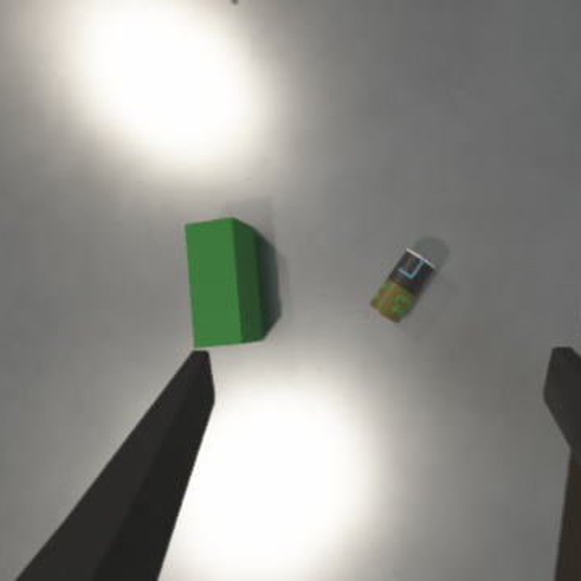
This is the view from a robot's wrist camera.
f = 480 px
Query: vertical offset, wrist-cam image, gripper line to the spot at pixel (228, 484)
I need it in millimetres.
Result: 238 down
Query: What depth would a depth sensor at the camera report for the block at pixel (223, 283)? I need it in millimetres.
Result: 358
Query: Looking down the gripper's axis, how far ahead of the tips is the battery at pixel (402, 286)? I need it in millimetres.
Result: 204
